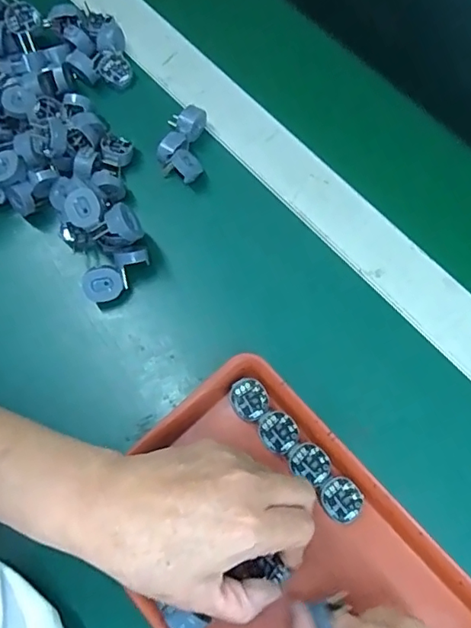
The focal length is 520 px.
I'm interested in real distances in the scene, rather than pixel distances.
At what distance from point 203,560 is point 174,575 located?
1.6cm

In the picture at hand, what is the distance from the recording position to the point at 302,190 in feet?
1.386

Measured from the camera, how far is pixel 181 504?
278 millimetres

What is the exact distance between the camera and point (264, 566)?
13.00 inches

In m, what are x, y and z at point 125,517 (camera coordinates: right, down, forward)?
(-0.055, 0.103, 0.273)

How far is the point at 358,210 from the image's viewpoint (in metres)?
0.410

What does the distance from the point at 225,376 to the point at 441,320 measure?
16.7 cm

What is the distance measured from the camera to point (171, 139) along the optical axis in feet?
1.356

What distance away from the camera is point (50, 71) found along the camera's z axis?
17.25 inches

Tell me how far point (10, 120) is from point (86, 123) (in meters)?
0.064

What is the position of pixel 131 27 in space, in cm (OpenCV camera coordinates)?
(-9.7, -26.8, 47.7)

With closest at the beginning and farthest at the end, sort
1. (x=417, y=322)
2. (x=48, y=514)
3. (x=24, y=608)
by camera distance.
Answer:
(x=48, y=514), (x=24, y=608), (x=417, y=322)

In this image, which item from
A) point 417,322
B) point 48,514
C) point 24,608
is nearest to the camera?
point 48,514

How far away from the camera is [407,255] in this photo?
0.396 metres

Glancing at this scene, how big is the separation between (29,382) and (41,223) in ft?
0.422

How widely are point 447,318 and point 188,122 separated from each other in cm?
25.6

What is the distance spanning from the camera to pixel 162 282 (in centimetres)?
41.4

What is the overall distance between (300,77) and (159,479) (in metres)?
0.406

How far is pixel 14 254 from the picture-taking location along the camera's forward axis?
16.66 inches

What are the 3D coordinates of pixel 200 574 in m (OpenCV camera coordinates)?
(-0.017, 0.134, 0.276)

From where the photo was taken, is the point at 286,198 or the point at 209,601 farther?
the point at 286,198

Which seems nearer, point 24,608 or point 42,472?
point 42,472

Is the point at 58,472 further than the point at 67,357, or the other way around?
the point at 67,357
